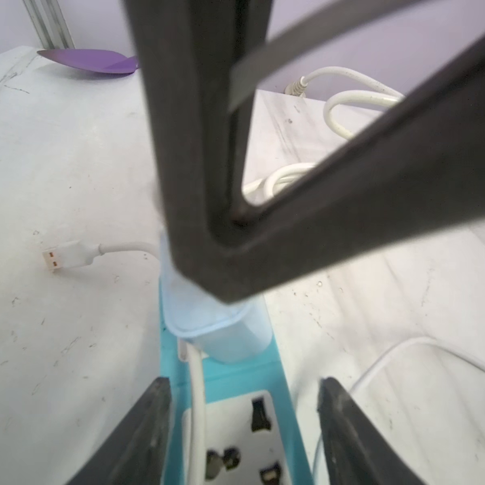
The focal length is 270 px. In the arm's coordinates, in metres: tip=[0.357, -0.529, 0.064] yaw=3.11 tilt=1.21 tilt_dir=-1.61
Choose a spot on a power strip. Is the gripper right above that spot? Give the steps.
Power strip: pixel (245, 448)
Where the gripper would land: (250, 392)
Gap right in the image ~ -0.002 m
Gap up in the image ~ -0.014 m
Image right, in the arm's axes = (cos(yaw), sin(yaw)) = (cos(3.11), sin(3.11)) = (-1.000, 0.032)
Image up, in the arm's axes = (-sin(yaw), cos(yaw)) = (-0.032, -1.000)
Move = gap right * image right + gap up * image up = -0.002 * (-1.000, 0.032) + (-0.014) * (-0.032, -1.000) = (0.002, 0.014) m
Goal = tip + move = (0.357, -0.529) + (0.002, 0.014) = (0.359, -0.515) m
Length of the move = sqrt(0.002**2 + 0.014**2) = 0.014 m
Lined up (within 0.02 m)? 0.014 < 0.02, so yes
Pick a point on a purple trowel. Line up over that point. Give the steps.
Purple trowel: pixel (121, 63)
Where the gripper would land: (250, 392)
Gap right in the image ~ -0.171 m
Gap up in the image ~ 0.379 m
Image right, in the arm's axes = (cos(yaw), sin(yaw)) = (cos(3.11), sin(3.11)) = (-1.000, 0.032)
Image up, in the arm's axes = (-sin(yaw), cos(yaw)) = (-0.032, -1.000)
Move = gap right * image right + gap up * image up = -0.171 * (-1.000, 0.032) + 0.379 * (-0.032, -1.000) = (0.159, -0.384) m
Goal = tip + move = (0.357, -0.529) + (0.159, -0.384) = (0.516, -0.913) m
Length of the move = sqrt(0.159**2 + (-0.384)**2) = 0.416 m
Lined up to begin with (within 0.02 m)? 0.416 >= 0.02, so no
